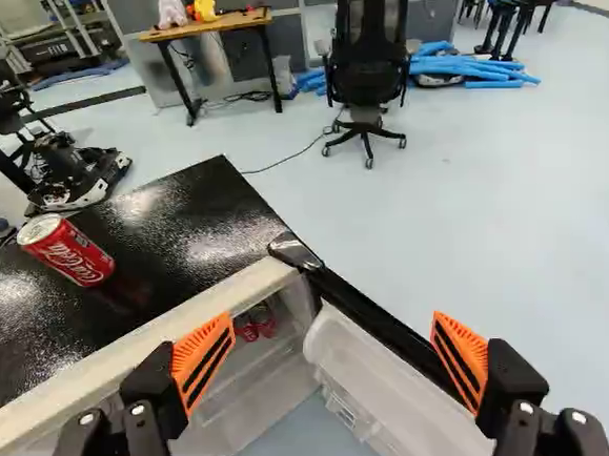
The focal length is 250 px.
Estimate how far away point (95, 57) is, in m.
3.626
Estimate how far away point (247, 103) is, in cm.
268.1
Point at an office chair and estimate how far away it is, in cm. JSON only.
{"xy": [365, 65], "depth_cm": 155.7}
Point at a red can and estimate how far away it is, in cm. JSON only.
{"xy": [67, 249], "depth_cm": 32.3}
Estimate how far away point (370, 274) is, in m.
1.310
